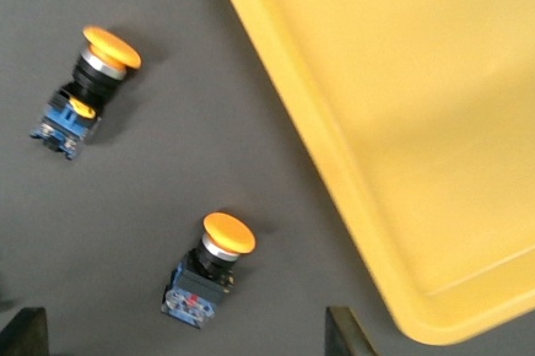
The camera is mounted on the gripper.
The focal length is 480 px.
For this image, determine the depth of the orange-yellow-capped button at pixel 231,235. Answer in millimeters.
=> 321
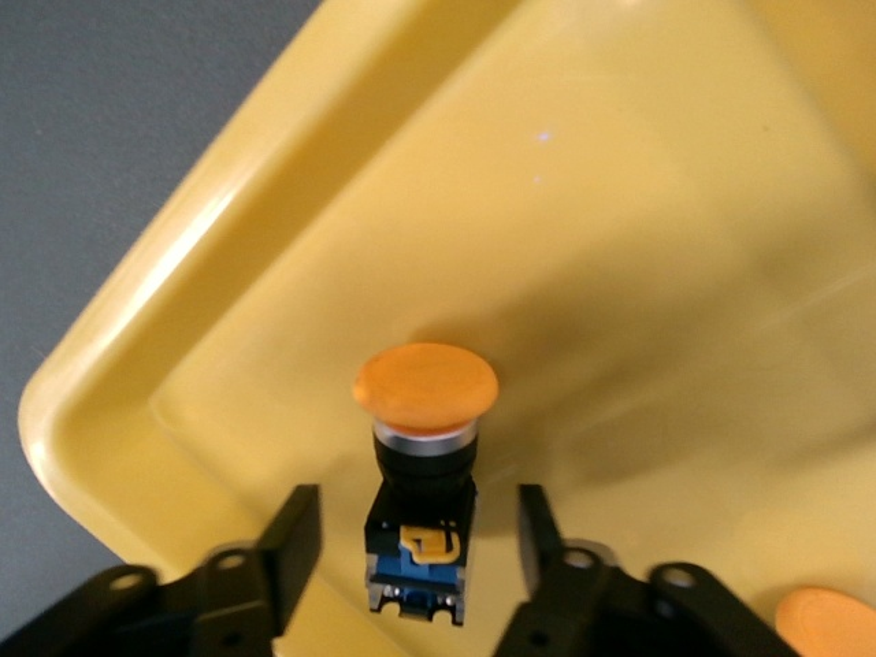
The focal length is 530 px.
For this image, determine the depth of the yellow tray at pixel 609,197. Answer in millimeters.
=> 134
